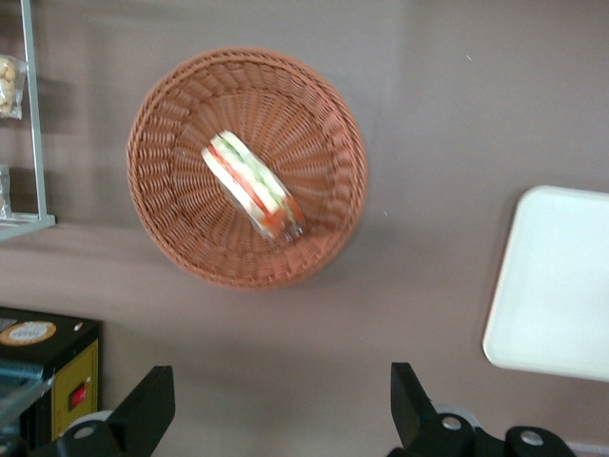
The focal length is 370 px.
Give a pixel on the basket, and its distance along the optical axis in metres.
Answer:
(163, 143), 0.476 metres

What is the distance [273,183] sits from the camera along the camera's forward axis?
40.3 centimetres

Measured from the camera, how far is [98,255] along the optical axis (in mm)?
539

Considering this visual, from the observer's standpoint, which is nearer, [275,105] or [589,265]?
[275,105]

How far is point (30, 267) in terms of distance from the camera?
1.793ft

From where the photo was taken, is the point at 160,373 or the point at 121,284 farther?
the point at 121,284

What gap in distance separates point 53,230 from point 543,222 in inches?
27.31

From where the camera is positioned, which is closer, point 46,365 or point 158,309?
point 46,365

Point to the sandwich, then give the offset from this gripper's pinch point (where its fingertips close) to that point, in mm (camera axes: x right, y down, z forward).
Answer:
[251,187], offset (-50, -104, 245)

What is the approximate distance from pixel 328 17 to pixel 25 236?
0.525 meters

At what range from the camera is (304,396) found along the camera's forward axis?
57.5 centimetres

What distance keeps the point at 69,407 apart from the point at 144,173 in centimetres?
33.3

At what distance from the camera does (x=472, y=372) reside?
556mm

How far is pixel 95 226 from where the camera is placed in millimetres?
529

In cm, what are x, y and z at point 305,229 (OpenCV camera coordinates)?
(-0.2, -0.6, 50.5)

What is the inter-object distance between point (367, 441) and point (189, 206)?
45.9cm

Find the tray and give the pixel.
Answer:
[556, 286]

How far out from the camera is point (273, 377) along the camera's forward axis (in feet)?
1.869

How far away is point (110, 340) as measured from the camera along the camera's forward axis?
56.7cm

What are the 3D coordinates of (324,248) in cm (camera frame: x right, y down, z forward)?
(2.1, 1.9, 47.2)
